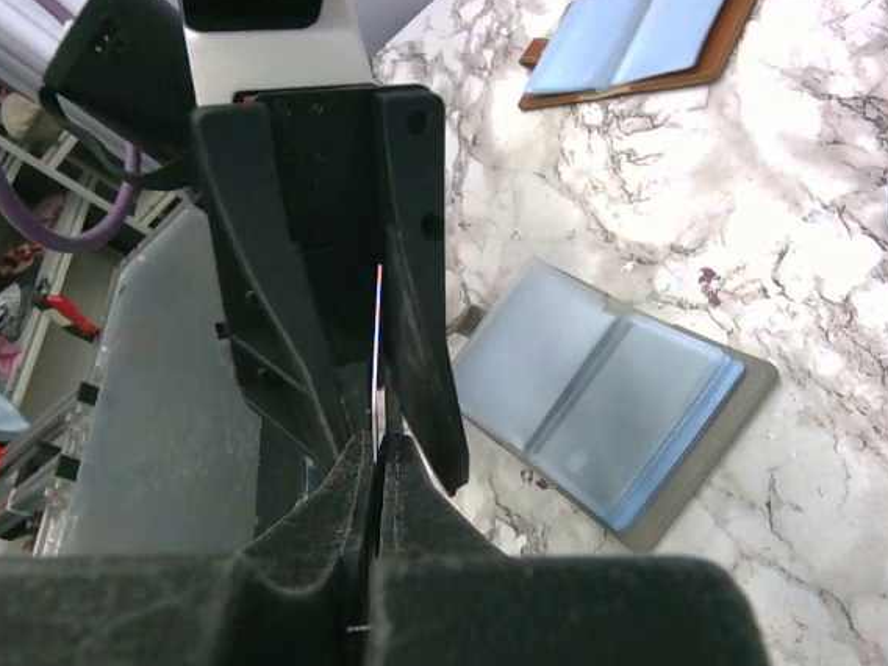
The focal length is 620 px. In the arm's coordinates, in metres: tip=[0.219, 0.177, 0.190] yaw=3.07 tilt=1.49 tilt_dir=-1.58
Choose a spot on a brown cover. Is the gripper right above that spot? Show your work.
Brown cover: pixel (715, 49)
Where the gripper would land: (662, 595)
Gap right in the picture ≈ 0.109 m
Gap up in the picture ≈ 0.294 m
Picture right, in the arm's axes = (cos(yaw), sin(yaw)) = (cos(3.07), sin(3.07)) = (-0.997, 0.072)
Picture up, in the arm's axes = (-sin(yaw), cos(yaw)) = (-0.072, -0.997)
Move = gap right * picture right + gap up * picture up = 0.109 * (-0.997, 0.072) + 0.294 * (-0.072, -0.997) = (-0.130, -0.285) m
Goal = tip + move = (0.219, 0.177) + (-0.130, -0.285) = (0.089, -0.108) m
Distance to move = sqrt((-0.130)^2 + (-0.285)^2) = 0.313 m
Lined up (within 0.02 m)? 0.313 >= 0.02, so no
